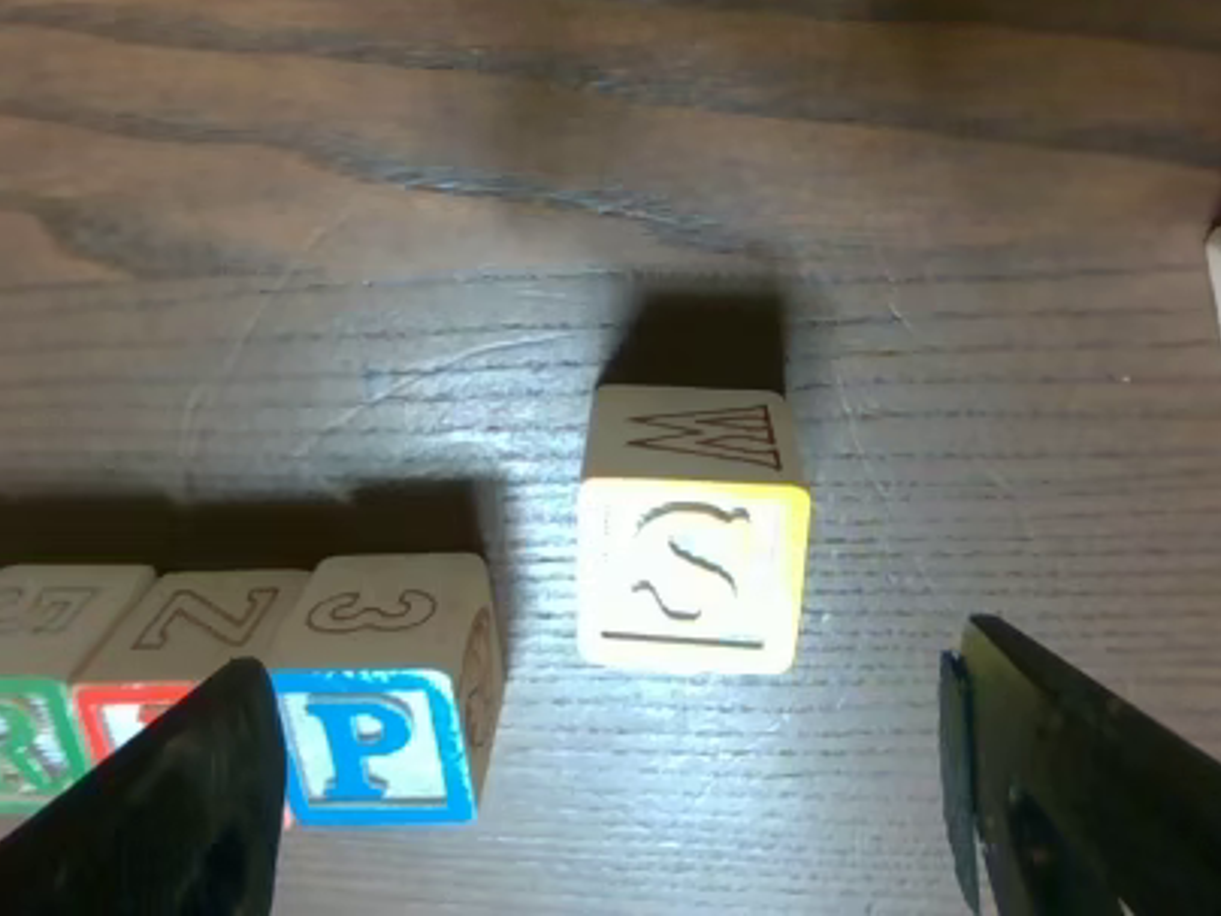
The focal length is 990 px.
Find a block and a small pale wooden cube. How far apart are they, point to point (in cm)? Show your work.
Block: pixel (388, 672), depth: about 14.1 cm
Small pale wooden cube: pixel (696, 506), depth: about 12.8 cm
Difference across the image: about 5.0 cm
Depth difference = 14.1 - 12.8 = 1.3 cm
Total distance = sqrt(difference across the image^2 + depth difference^2) = sqrt(5.0^2 + 1.3^2) = 5.2 cm
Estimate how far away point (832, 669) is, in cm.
17.1
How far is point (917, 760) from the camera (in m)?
0.177
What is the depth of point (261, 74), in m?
0.141
